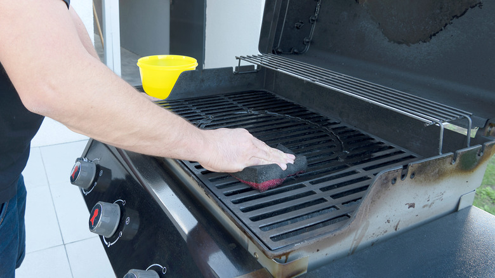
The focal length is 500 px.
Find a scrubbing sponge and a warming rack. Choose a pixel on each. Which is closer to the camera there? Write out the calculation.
Scrubbing sponge: at (271, 172), depth ≈ 88.7 cm
Warming rack: at (367, 92), depth ≈ 106.0 cm
Depths: 88.7 < 106.0
Closer to the camera: scrubbing sponge
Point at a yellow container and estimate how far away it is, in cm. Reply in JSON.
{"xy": [163, 73], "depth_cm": 163.8}
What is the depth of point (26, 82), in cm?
72.2
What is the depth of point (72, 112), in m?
0.753
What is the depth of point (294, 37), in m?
1.416
